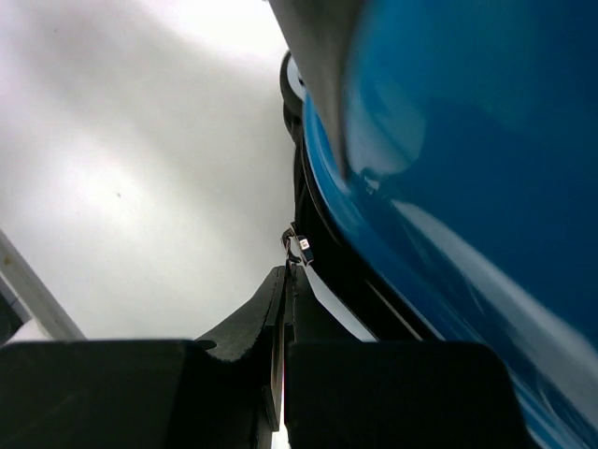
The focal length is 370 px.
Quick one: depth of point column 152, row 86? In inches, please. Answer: 11.2 inches.
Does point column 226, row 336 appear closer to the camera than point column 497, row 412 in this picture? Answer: No.
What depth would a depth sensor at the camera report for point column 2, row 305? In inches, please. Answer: 11.1 inches.
